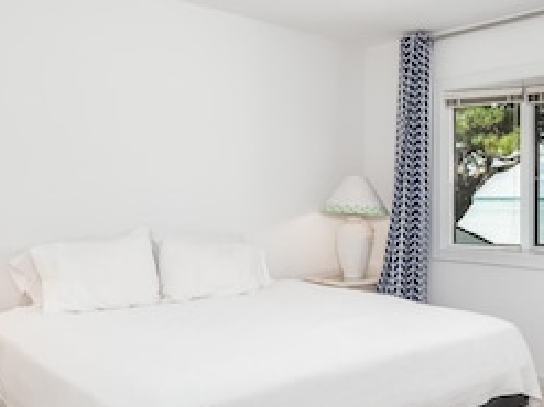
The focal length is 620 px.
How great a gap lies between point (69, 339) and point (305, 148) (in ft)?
7.88

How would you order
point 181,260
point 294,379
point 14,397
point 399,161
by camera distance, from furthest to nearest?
point 399,161
point 181,260
point 14,397
point 294,379

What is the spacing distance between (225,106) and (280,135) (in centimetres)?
46

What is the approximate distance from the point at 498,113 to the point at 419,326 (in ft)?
6.65

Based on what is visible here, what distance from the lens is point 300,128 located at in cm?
471

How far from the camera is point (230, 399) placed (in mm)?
2037

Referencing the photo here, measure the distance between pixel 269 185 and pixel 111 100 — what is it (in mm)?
1174

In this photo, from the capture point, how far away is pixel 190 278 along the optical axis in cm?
370

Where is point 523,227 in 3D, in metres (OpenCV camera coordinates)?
(1.67, 0.16, 3.89)

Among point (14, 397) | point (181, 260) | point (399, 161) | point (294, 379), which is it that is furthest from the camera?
point (399, 161)

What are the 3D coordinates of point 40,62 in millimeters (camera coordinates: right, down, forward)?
(-1179, -761, 3788)

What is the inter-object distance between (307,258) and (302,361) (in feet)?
8.02

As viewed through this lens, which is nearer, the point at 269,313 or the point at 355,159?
the point at 269,313

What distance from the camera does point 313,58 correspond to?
4.76 meters

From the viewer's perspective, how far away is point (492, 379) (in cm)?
263

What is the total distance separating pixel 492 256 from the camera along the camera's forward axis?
13.1 feet

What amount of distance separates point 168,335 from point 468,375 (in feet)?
4.17

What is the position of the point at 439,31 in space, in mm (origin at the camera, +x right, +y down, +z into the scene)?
(1203, -1234, 4313)

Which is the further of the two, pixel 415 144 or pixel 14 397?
pixel 415 144

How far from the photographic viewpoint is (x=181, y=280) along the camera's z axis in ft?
12.1

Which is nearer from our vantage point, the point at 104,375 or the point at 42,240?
the point at 104,375

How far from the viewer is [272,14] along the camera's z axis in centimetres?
432

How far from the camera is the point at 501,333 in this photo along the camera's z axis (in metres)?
2.73
